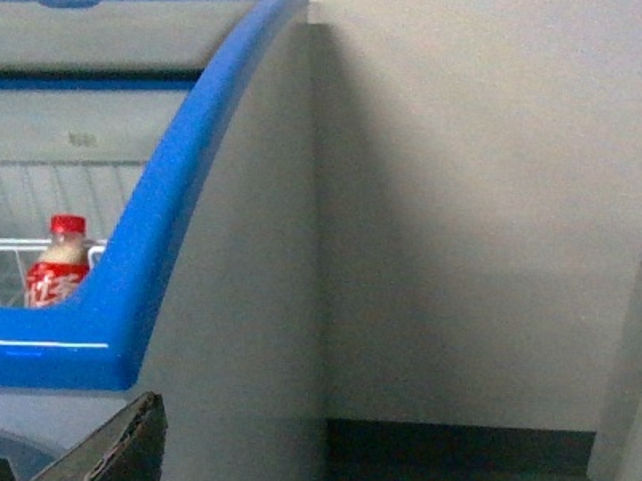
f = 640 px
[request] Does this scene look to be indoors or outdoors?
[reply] Indoors
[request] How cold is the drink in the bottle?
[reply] Can't tell from the photo
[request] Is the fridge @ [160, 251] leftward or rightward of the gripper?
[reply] From what I can see, left.
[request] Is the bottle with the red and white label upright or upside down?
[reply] Upright
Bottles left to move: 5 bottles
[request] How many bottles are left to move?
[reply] 5 bottles
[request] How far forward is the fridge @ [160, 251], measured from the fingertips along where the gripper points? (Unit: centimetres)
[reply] 19.4 cm more.
